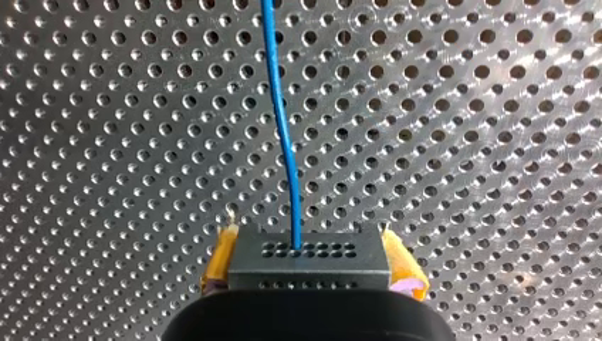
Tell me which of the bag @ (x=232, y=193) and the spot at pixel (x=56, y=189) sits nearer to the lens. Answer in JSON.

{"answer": null}

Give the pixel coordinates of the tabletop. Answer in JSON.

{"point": [460, 142]}

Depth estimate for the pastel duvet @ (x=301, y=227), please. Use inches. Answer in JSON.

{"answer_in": null}

